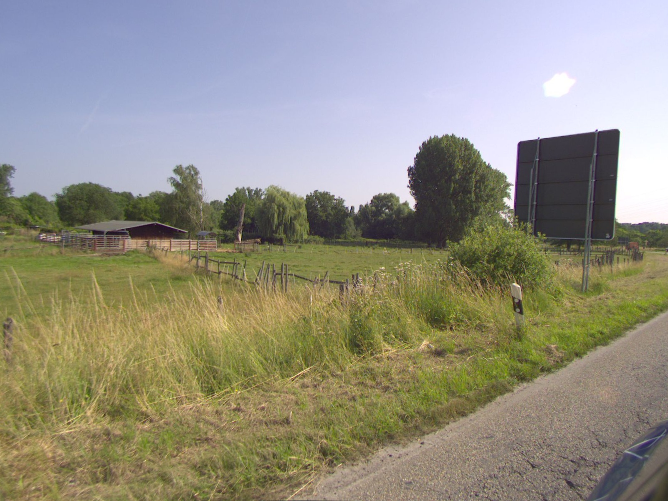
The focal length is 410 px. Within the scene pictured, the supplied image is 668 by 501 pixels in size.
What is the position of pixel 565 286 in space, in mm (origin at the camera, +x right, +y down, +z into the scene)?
(6664, 989, 12523)

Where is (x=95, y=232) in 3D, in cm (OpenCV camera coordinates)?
(-3487, -257, 5816)

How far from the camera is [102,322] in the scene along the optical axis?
40.5 feet

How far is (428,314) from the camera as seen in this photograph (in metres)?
8.34

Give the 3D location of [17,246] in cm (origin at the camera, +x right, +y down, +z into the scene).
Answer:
(-3909, -51, 4843)

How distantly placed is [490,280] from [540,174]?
20.9 feet

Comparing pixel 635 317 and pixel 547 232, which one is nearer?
pixel 635 317

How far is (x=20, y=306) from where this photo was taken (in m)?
14.8

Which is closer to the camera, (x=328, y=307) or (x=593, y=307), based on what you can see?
(x=328, y=307)

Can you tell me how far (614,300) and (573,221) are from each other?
326cm

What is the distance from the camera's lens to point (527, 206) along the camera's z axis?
15.7 m

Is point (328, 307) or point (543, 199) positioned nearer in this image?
point (328, 307)

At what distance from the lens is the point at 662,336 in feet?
25.1

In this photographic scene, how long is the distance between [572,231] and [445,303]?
8730 millimetres

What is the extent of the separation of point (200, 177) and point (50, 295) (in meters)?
57.0

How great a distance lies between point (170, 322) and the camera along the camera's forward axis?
39.5ft

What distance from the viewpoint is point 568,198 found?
14.8 metres

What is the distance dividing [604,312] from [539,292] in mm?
1498

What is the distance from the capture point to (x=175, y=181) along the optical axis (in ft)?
232

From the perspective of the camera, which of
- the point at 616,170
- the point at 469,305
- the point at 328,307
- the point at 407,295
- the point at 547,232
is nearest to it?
the point at 328,307

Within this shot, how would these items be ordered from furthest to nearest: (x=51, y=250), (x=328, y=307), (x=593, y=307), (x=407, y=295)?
(x=51, y=250), (x=593, y=307), (x=407, y=295), (x=328, y=307)

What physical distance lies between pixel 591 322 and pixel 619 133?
333 inches

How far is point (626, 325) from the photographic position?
8.27 m
